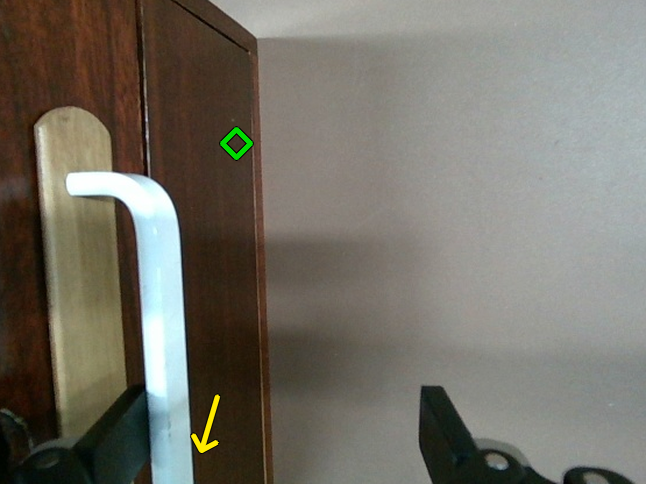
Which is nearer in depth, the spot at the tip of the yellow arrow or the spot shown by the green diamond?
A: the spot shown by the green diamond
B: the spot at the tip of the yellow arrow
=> B
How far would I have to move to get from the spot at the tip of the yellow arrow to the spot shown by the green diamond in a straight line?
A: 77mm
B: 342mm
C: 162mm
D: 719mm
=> C
